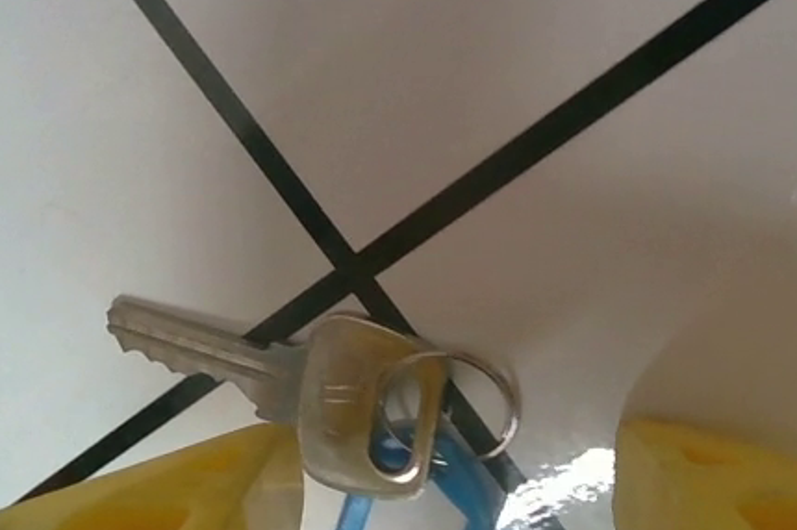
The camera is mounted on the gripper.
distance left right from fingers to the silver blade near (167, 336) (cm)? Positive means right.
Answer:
-4.2
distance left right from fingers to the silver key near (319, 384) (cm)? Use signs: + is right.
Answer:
-1.8
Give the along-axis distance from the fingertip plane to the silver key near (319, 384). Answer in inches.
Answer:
0.3
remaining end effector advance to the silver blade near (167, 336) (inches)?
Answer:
0.7
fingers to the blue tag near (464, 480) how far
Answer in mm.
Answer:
7
